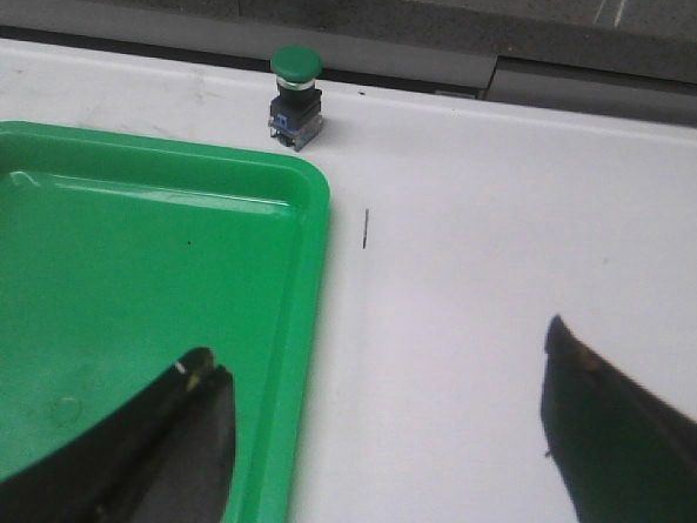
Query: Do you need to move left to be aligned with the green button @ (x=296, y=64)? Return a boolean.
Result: true
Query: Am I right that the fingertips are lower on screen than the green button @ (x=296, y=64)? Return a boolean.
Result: True.
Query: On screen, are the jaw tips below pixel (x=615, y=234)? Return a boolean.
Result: True.
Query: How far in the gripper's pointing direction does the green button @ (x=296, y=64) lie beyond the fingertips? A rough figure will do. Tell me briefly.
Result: Looking down the gripper's axis, the fingertips are behind the green button @ (x=296, y=64) by 0.35 m.
